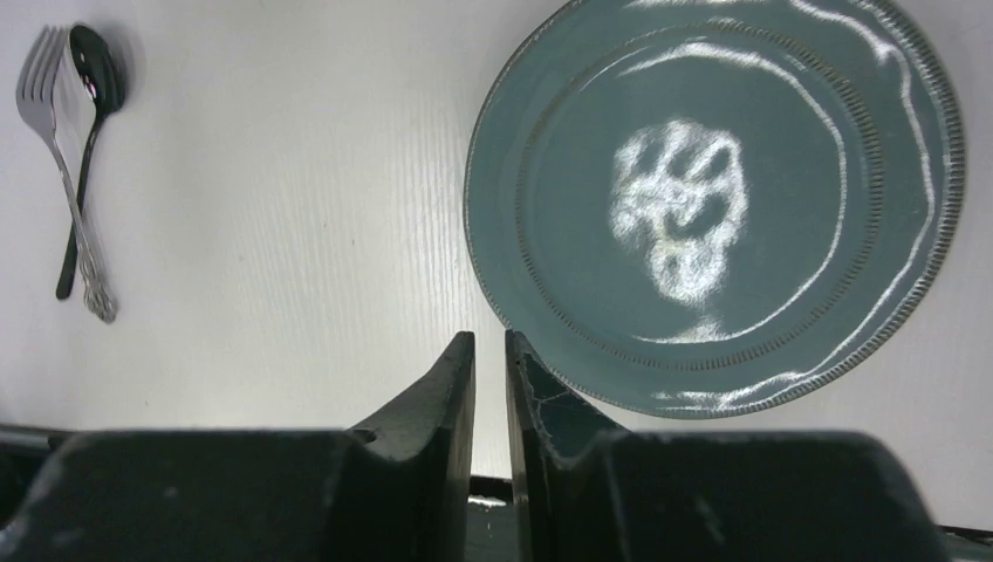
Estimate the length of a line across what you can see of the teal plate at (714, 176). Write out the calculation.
Physical size: about 23.6 cm
Opposite edges: (465, 208), (959, 208)
Size in pixels = 959 - 465 = 494 px
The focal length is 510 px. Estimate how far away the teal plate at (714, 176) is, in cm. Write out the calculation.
Distance = focal length * physical size / size in pixels = 510 * 23.6 / 494 = 24.4 cm
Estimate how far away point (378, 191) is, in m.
0.298
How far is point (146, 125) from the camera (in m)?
0.323
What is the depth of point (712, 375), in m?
0.281
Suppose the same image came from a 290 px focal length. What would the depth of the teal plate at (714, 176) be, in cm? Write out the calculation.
Distance = focal length * physical size / size in pixels = 290 * 23.6 / 494 = 13.9 cm
